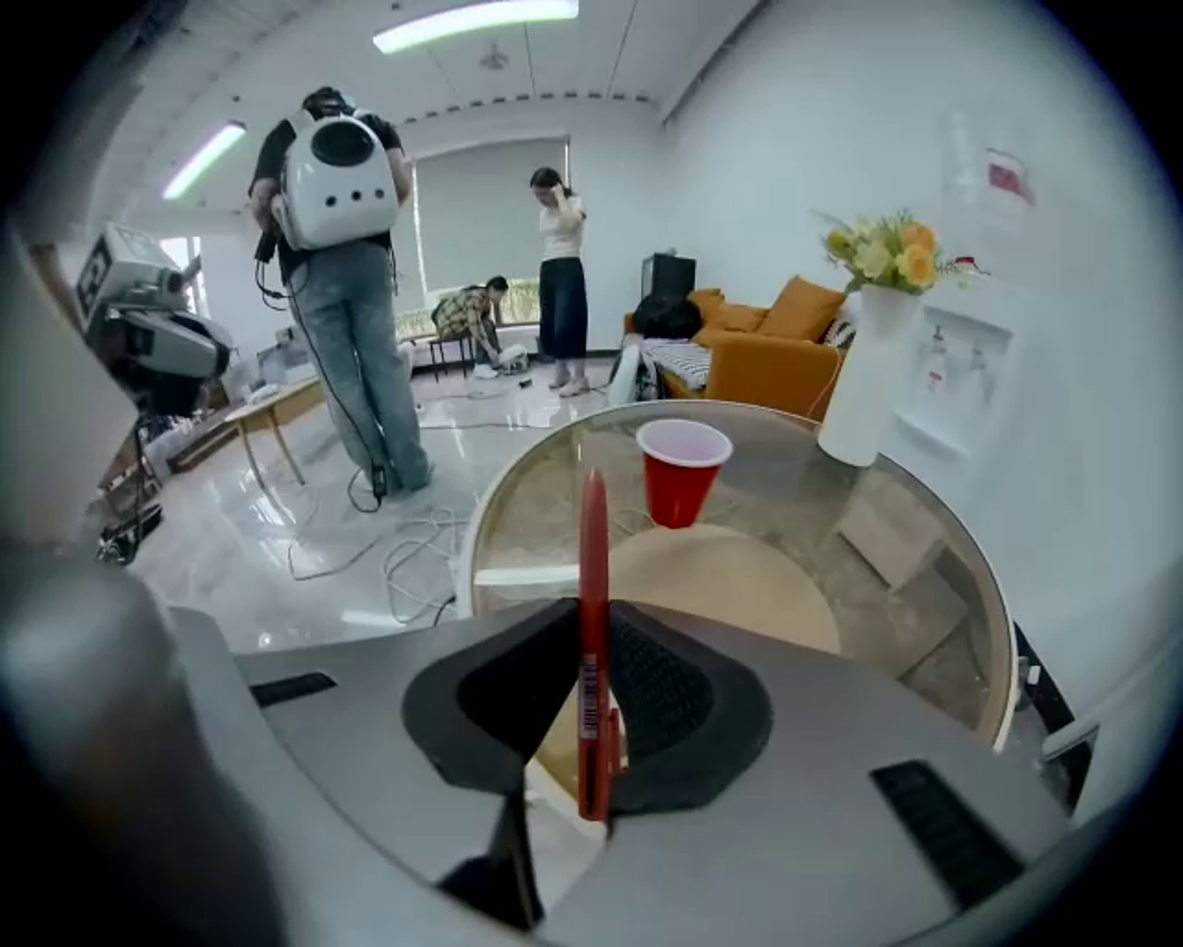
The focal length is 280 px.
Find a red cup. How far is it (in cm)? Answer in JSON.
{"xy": [682, 470], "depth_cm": 19.4}
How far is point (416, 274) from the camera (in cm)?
251.7
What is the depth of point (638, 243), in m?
2.443
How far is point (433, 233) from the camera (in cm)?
233.2
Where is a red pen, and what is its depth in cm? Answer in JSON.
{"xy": [594, 629], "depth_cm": 9.9}
